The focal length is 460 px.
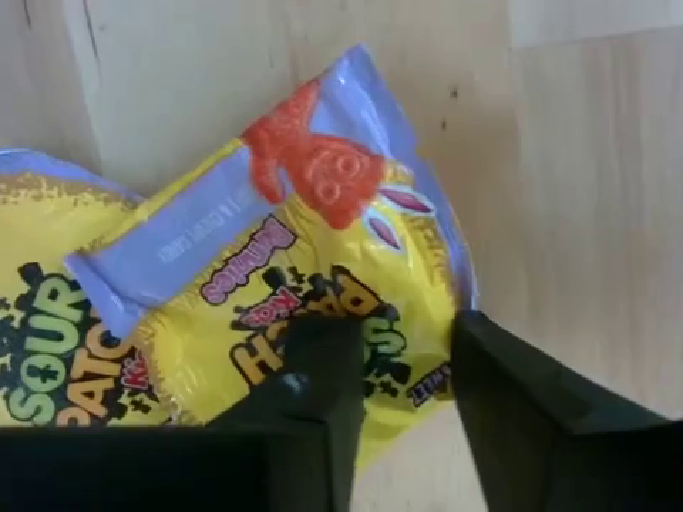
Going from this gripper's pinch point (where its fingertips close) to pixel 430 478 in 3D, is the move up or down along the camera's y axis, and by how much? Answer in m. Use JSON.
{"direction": "down", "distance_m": 0.035}

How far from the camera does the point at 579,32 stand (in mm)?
84

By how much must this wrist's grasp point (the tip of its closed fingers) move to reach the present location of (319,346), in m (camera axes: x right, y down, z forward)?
(-0.022, -0.002, -0.025)

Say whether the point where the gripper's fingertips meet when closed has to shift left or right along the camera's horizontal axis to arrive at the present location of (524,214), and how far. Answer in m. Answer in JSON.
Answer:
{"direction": "right", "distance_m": 0.019}

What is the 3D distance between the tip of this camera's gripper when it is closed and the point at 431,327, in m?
0.024

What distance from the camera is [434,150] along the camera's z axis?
0.092 meters

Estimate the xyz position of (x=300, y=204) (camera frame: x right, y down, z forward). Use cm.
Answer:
(-0.7, -0.9, 8.0)

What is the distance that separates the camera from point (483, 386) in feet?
0.269

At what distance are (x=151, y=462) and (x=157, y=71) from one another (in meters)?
0.080

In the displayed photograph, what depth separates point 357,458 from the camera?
0.091 m

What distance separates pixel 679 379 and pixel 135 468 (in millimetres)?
111

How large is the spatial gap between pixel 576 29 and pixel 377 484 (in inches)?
4.22

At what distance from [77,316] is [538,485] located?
8.5cm

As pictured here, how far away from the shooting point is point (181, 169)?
97mm

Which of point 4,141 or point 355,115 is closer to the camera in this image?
point 355,115

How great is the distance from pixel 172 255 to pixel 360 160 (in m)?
0.037

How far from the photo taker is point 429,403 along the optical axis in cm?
8.9

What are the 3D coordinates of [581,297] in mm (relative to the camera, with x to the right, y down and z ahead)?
(51, 9, 96)

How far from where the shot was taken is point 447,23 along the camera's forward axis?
0.086 metres

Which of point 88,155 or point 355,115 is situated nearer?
point 355,115

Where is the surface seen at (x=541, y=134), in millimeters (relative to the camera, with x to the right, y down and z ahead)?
(40, -24, 89)

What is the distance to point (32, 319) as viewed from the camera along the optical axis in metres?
0.091

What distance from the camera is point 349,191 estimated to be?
79 mm

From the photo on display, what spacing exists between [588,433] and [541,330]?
0.047 m
